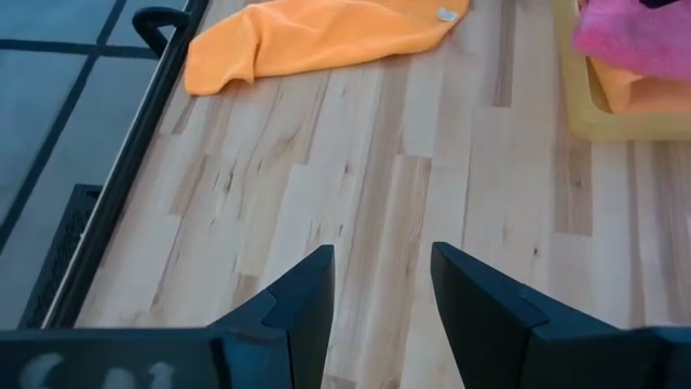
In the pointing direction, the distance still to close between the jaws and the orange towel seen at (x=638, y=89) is 27.2 centimetres.
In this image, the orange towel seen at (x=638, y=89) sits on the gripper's right.
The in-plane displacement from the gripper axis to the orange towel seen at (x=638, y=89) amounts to 28.3 centimetres right and 4.0 centimetres up.
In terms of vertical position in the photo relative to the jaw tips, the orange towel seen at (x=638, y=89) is further up.
